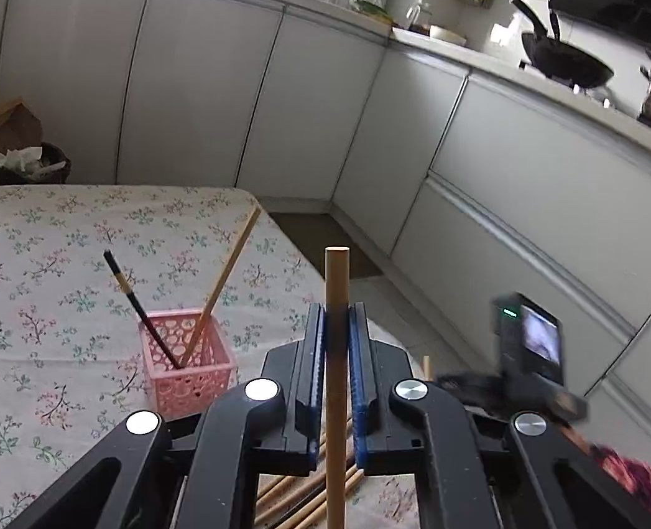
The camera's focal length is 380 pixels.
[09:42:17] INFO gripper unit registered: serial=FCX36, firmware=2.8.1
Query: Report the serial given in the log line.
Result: The serial is FCX36.
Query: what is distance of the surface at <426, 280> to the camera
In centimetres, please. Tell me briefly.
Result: Roughly 110.5 cm from the viewpoint.
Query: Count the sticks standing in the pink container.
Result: Two sticks
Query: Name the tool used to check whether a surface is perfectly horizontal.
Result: A spirit level
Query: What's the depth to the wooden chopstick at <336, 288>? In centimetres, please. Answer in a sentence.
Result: The wooden chopstick at <336, 288> sits about 12.2 cm away.
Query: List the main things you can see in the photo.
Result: There is a patterned tablecloth, a pink basket with sticks in it, more sticks at the gripper, pale cabinets, a black pan and a handheld device with a small screen.
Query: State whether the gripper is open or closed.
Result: The gripper is closed around a wooden stick.
